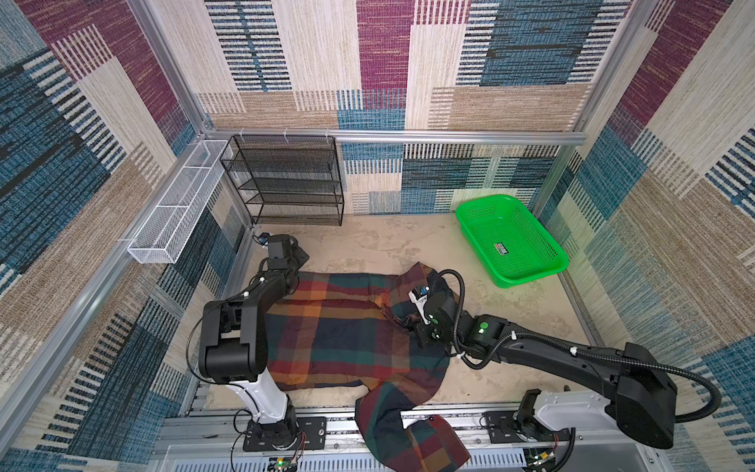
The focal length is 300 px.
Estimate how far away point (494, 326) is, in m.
0.583
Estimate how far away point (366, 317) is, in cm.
92.9
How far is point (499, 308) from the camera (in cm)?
97.2
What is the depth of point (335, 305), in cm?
96.6
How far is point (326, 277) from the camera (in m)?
1.025
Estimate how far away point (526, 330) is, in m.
0.549
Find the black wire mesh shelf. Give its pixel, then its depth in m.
(304, 187), 1.161 m
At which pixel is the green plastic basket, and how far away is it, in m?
(512, 249), 1.116 m
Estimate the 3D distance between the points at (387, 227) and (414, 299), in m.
0.513
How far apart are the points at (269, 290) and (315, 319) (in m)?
0.352
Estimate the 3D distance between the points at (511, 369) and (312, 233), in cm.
82.9
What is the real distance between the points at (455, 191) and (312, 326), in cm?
74.6
